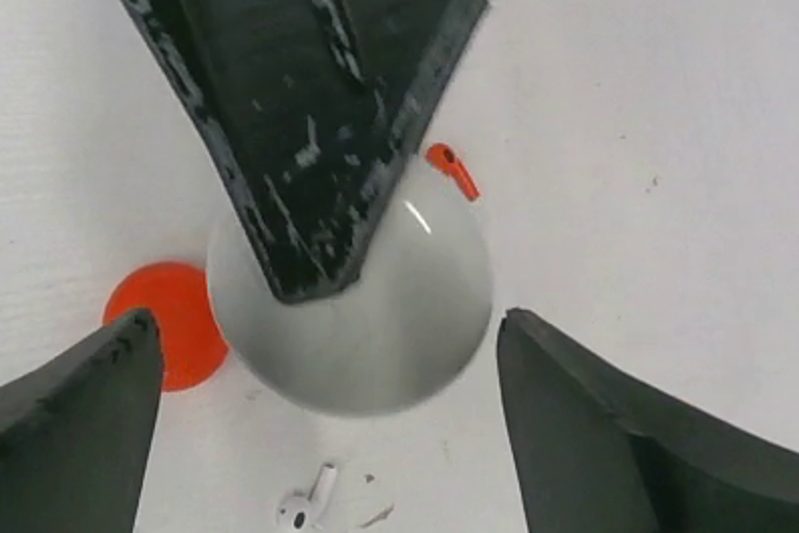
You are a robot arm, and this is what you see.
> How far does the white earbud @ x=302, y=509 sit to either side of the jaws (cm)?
Left 1.3 centimeters.
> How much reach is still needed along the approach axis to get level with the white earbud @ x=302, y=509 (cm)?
~3.1 centimeters.
